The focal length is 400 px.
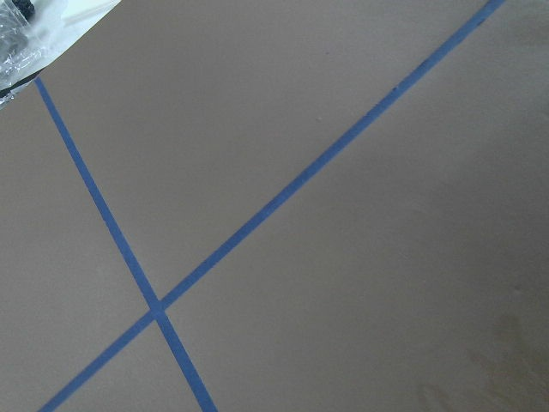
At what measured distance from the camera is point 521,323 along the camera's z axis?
0.25 m

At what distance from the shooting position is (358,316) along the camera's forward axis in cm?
28.2

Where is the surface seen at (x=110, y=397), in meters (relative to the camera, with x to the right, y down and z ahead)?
(-0.135, 0.156, 0.327)

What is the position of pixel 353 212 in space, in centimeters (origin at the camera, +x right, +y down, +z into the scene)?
(6.1, 0.3, 30.9)

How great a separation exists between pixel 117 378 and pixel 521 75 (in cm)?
39.9

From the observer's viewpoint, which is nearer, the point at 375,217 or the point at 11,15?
the point at 375,217

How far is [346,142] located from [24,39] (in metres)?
0.64

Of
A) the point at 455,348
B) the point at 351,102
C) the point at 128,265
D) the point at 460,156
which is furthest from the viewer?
the point at 128,265

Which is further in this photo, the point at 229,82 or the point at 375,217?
the point at 229,82

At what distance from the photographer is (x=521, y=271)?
0.26 meters

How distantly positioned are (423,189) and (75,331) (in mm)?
324

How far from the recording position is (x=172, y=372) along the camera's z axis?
31.6cm

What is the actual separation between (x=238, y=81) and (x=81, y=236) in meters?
0.22

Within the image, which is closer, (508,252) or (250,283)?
(508,252)

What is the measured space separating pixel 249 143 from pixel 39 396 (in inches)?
11.53

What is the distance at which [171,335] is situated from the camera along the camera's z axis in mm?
328

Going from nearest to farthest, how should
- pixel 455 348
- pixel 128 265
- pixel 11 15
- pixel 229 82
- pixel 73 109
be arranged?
1. pixel 455 348
2. pixel 128 265
3. pixel 229 82
4. pixel 73 109
5. pixel 11 15

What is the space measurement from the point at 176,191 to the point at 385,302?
21.3 cm

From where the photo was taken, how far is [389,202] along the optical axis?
30.2 cm

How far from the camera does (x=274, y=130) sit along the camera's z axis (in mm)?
361

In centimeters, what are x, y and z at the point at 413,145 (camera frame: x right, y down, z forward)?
(10.8, -4.9, 31.1)

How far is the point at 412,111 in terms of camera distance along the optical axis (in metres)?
0.32

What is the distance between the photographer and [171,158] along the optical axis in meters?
0.39
